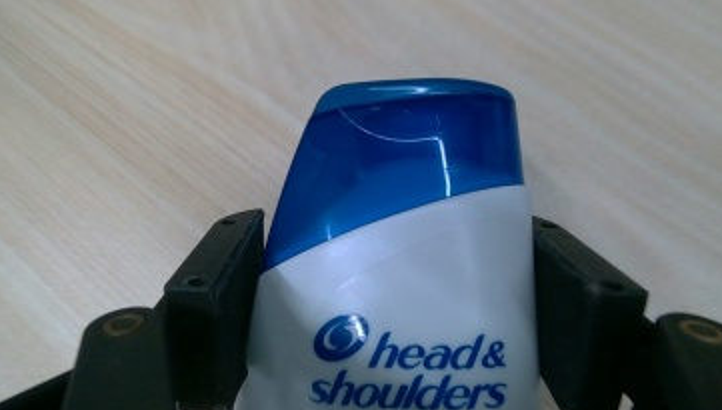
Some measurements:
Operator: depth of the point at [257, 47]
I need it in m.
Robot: 0.13 meters
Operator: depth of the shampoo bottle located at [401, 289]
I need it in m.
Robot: 0.07 meters
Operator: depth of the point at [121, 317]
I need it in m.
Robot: 0.06 meters
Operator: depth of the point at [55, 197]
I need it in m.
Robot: 0.12 meters
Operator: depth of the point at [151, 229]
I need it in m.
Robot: 0.12 meters
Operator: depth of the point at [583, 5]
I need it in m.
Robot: 0.13 meters
